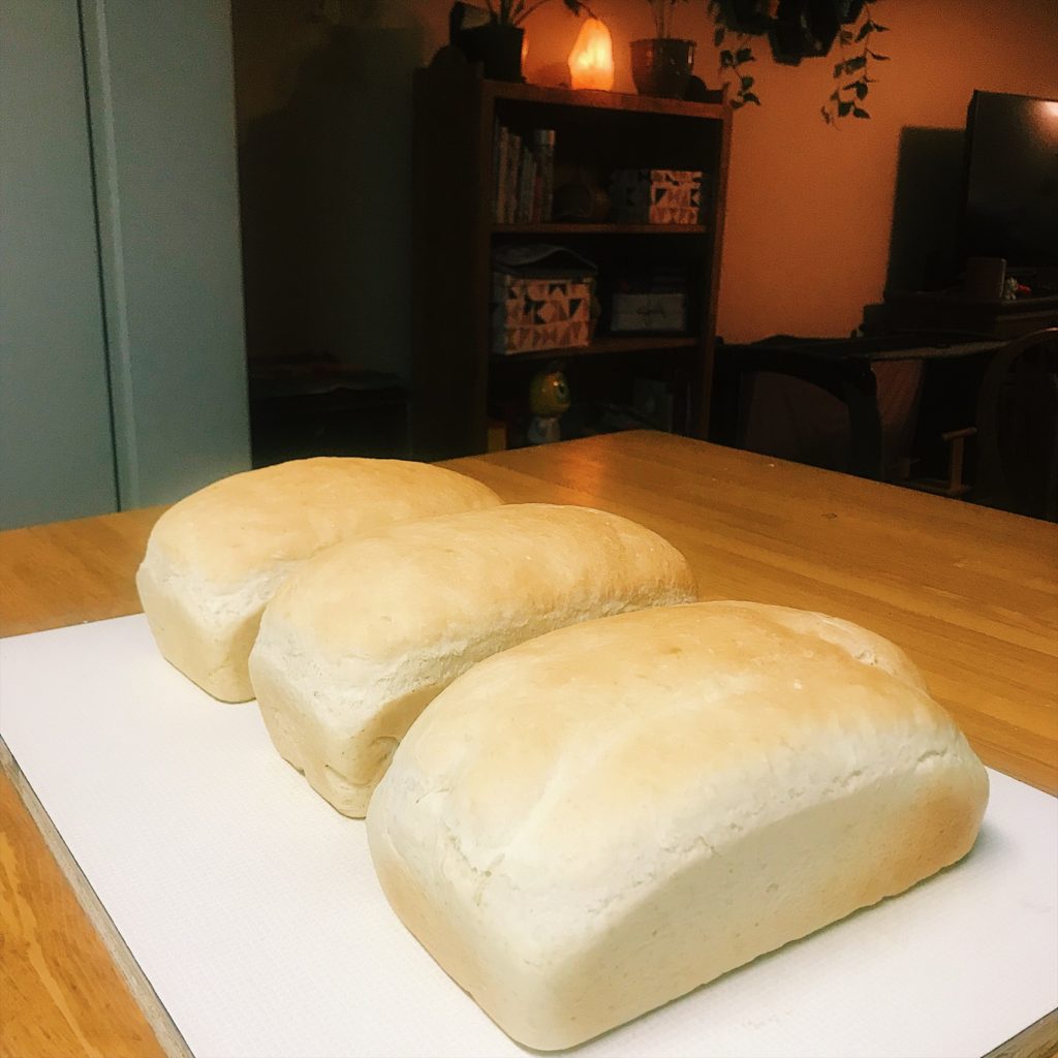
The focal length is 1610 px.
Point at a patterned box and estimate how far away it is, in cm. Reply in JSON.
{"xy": [539, 312], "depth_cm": 417.5}
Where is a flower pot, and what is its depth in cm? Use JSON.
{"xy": [662, 67], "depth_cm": 427.7}
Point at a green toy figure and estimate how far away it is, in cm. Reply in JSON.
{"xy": [547, 405], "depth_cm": 428.1}
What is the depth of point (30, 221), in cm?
305.1
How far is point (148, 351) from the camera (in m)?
3.157
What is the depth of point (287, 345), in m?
4.165
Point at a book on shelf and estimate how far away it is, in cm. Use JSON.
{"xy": [522, 176], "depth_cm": 411.0}
